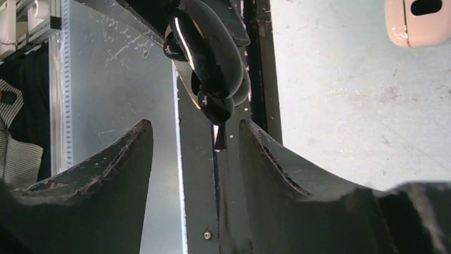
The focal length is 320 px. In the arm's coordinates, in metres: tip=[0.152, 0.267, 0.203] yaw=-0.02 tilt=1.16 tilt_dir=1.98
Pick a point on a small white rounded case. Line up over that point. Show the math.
Small white rounded case: pixel (421, 9)
Going straight down, the gripper lands at: (347, 121)
Error right in the image ≈ 0.066 m
Error up in the image ≈ 0.081 m
Image right, in the arm's axes = (cos(yaw), sin(yaw)) = (cos(-0.02), sin(-0.02)) = (1.000, -0.020)
Image up, in the arm's axes = (-sin(yaw), cos(yaw)) = (0.020, 1.000)
Move = error right × image right + error up × image up = 0.066 × (1.000, -0.020) + 0.081 × (0.020, 1.000) = (0.068, 0.080) m
New position = tip + move = (0.152, 0.267) + (0.068, 0.080) = (0.220, 0.347) m
Length of the move = √(0.068² + 0.080²) = 0.105 m
Already lined up (within 0.02 m)? 0.105 ≥ 0.02, so no
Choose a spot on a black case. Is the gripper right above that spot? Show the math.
Black case: pixel (205, 62)
Going straight down, the gripper lands at: (347, 121)
Error right in the image ≈ 0.019 m (measured in the arm's xy plane; from this camera angle, the point appears left of the landing spot)
Error up in the image ≈ 0.026 m
Image right, in the arm's axes = (cos(yaw), sin(yaw)) = (cos(-0.02), sin(-0.02)) = (1.000, -0.020)
Image up, in the arm's axes = (-sin(yaw), cos(yaw)) = (0.020, 1.000)
Move = error right × image right + error up × image up = 0.019 × (1.000, -0.020) + 0.026 × (0.020, 1.000) = (0.020, 0.026) m
New position = tip + move = (0.152, 0.267) + (0.020, 0.026) = (0.172, 0.293) m
Length of the move = √(0.020² + 0.026²) = 0.033 m
Lined up (within 0.02 m)? 0.033 ≥ 0.02, so no
